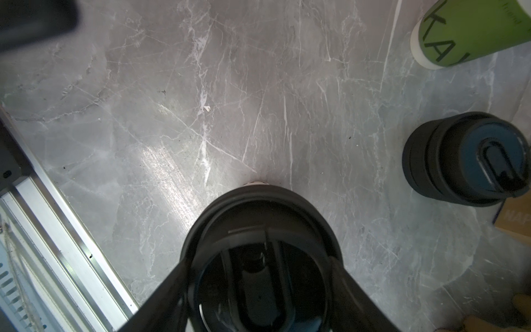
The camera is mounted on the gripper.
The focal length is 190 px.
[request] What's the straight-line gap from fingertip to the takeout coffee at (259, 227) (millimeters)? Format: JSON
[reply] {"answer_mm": 29}
